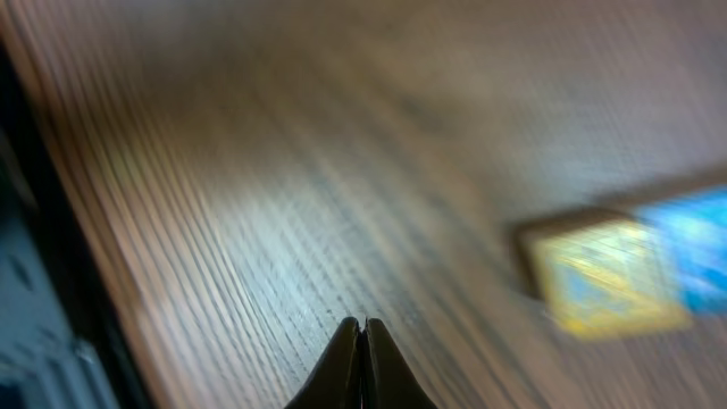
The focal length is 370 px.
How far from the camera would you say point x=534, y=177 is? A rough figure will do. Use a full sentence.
The estimated depth of point x=534, y=177 from the camera is 0.14 m.
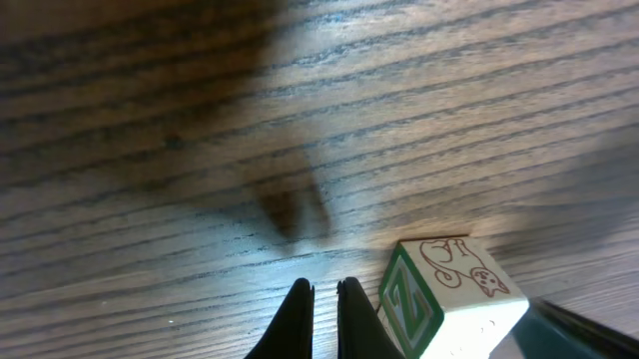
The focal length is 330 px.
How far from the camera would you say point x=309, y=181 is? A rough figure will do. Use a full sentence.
The estimated depth of point x=309, y=181 from the camera is 0.09 m.
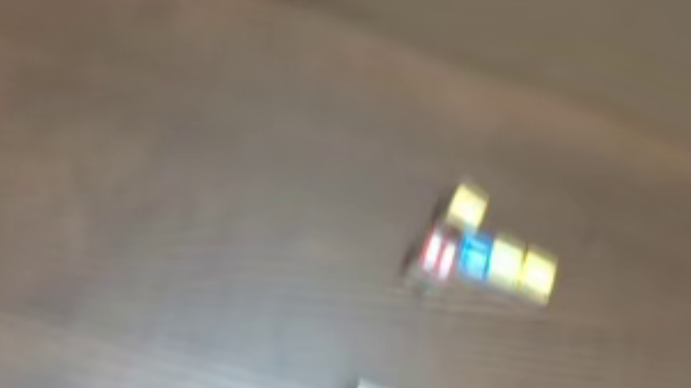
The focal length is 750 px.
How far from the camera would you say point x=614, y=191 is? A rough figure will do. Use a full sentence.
The estimated depth of point x=614, y=191 from the camera is 0.78 m.
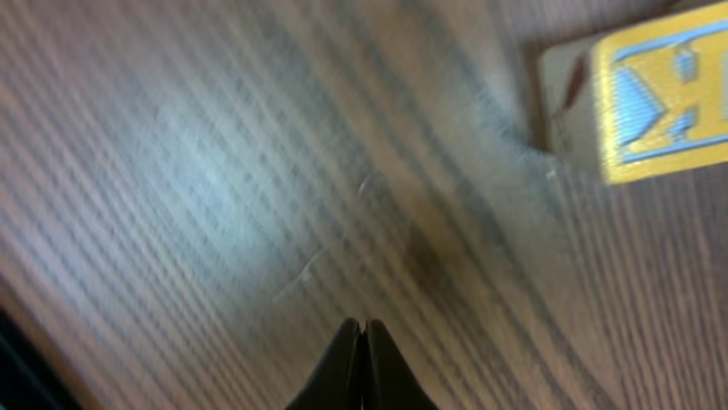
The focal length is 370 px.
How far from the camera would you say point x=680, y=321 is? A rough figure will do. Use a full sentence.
The estimated depth of point x=680, y=321 from the camera is 0.12 m.
